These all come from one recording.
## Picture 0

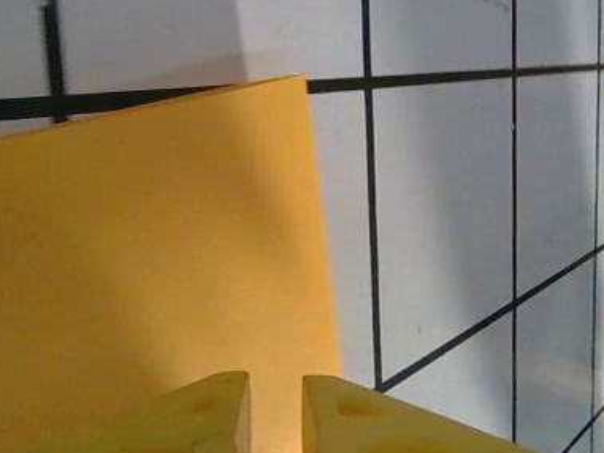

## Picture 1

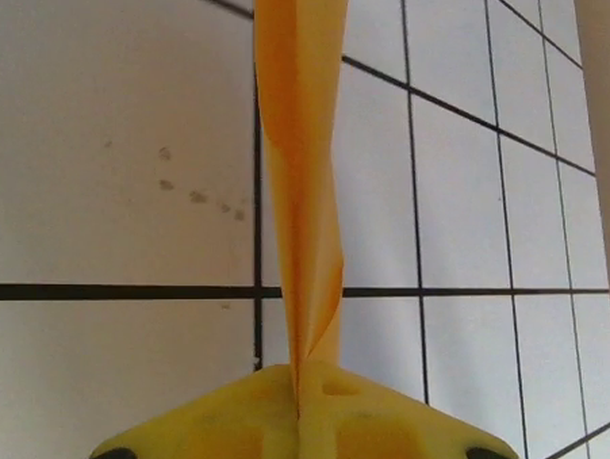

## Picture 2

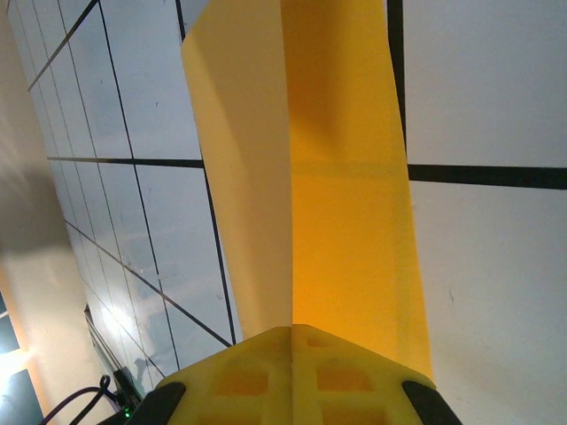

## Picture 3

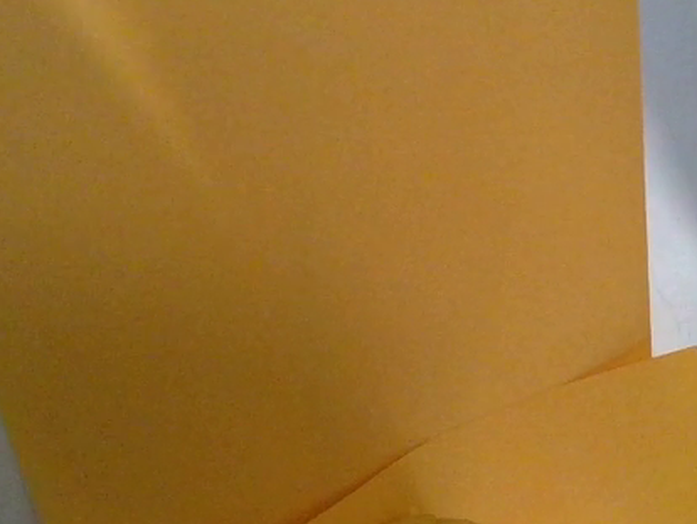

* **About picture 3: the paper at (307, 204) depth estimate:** 79 millimetres.
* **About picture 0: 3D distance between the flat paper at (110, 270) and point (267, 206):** 47 millimetres.
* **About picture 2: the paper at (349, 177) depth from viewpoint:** 96 millimetres.
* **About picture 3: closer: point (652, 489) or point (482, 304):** Point (482, 304).
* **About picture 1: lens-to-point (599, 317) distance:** 434 millimetres.
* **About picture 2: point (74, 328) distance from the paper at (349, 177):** 758 millimetres.
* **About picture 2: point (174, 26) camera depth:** 150 millimetres.
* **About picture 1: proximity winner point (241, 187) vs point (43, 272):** Point (43, 272).
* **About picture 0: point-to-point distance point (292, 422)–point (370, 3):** 124 millimetres.
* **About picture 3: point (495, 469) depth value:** 99 millimetres.
